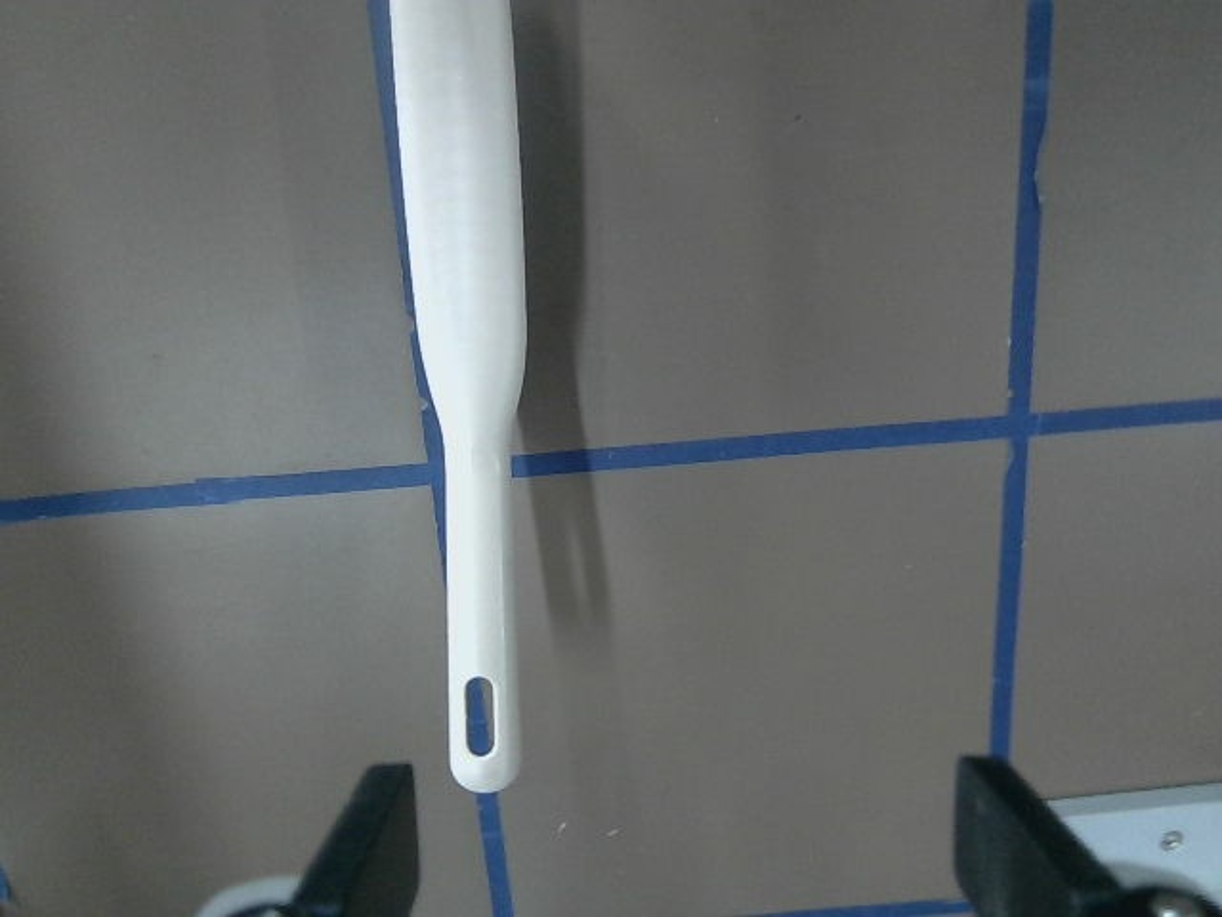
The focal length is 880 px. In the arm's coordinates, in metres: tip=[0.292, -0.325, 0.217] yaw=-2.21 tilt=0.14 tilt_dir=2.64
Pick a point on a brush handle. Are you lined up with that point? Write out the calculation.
Brush handle: pixel (455, 96)
Where the gripper would land: (634, 479)
Gap right in the image ≈ -0.057 m
Gap up in the image ≈ 0.143 m
Image right, in the arm's axes = (cos(yaw), sin(yaw)) = (cos(-2.21), sin(-2.21)) = (-0.597, -0.803)
Image up, in the arm's axes = (-sin(yaw), cos(yaw)) = (0.803, -0.597)
Move = gap right × image right + gap up × image up = -0.057 × (-0.597, -0.803) + 0.143 × (0.803, -0.597) = (0.149, -0.040) m
Goal = tip + move = (0.292, -0.325) + (0.149, -0.040) = (0.441, -0.365) m
Length of the move = √(0.149² + (-0.040)²) = 0.154 m
Lined up (within 0.02 m)? 0.154 ≥ 0.02, so no
